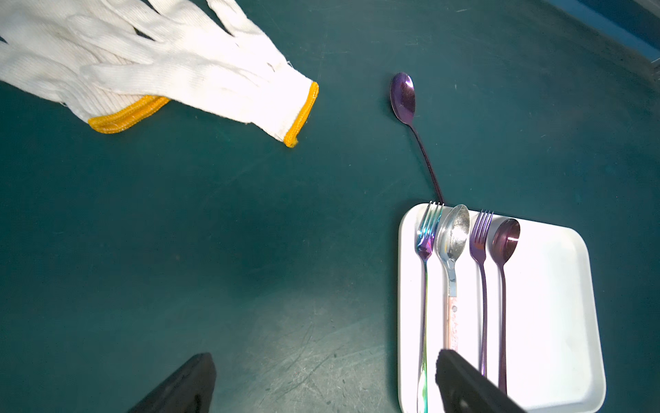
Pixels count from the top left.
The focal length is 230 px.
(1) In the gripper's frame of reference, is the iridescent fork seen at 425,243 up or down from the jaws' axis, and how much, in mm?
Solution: It's 53 mm down in the gripper's frame.
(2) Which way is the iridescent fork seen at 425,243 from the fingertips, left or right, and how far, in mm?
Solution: About 109 mm right.
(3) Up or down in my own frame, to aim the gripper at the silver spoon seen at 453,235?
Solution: The gripper should go down.
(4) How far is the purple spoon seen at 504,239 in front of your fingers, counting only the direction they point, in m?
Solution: About 0.173 m.
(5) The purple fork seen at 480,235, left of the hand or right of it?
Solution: Going by the photo, right.
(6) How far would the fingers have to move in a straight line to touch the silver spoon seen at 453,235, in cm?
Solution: Something like 21.2 cm.
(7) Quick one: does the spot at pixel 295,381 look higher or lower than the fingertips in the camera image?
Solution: The spot at pixel 295,381 is lower in the camera image.
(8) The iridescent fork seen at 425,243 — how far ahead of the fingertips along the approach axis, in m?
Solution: 0.153 m more.
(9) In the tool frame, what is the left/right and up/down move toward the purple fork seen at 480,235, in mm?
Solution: Move the gripper 187 mm right and 60 mm down.
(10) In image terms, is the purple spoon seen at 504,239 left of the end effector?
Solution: nope
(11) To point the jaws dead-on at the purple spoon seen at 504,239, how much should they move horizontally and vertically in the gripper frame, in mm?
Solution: Move 213 mm right and 62 mm down.
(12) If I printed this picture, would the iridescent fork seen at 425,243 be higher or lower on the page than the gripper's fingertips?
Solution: The iridescent fork seen at 425,243 is higher in the picture.
